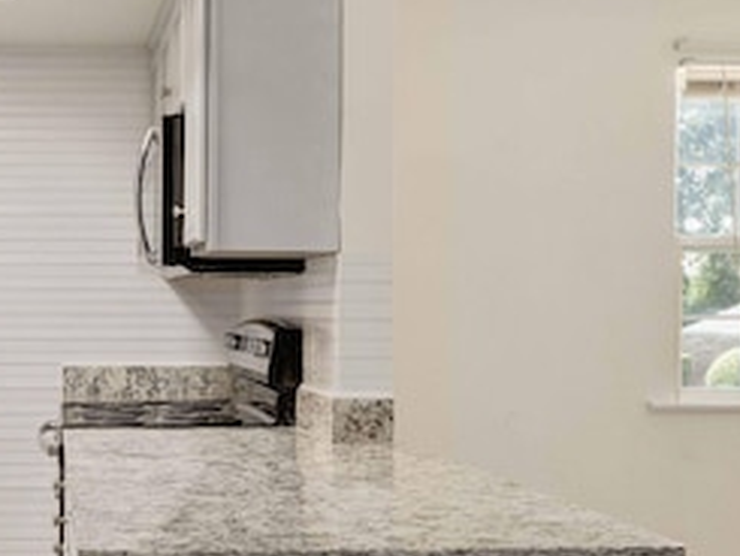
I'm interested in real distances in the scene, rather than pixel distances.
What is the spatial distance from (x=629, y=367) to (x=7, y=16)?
241cm

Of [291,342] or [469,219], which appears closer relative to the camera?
[291,342]

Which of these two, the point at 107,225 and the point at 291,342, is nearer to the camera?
the point at 291,342

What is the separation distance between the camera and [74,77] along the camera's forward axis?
4.47m

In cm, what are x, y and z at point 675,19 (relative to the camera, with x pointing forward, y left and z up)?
(457, -103, 88)

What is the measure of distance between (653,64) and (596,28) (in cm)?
23

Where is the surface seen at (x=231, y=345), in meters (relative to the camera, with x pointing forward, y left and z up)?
(4.22, 0.47, -0.23)

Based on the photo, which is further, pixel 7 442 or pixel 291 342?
pixel 7 442

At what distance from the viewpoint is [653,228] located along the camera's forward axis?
178 inches

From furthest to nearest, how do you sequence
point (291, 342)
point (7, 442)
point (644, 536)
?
point (7, 442), point (291, 342), point (644, 536)

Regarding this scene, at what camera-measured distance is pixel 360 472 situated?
2.52 meters

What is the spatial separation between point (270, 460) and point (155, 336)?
187 cm

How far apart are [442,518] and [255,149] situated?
127 cm

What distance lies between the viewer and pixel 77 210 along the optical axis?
444 centimetres

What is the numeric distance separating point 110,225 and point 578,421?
178cm

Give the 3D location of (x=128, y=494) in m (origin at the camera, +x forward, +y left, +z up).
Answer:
(2.15, 0.42, -0.38)

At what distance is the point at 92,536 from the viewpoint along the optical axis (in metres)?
1.78

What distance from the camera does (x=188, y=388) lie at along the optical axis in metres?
4.47

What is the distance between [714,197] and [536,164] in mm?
667

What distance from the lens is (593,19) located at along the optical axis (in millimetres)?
4517

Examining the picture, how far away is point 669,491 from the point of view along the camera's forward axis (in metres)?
4.54

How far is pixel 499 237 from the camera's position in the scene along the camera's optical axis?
14.6 feet

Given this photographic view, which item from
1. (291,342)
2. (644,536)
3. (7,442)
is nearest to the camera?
(644,536)
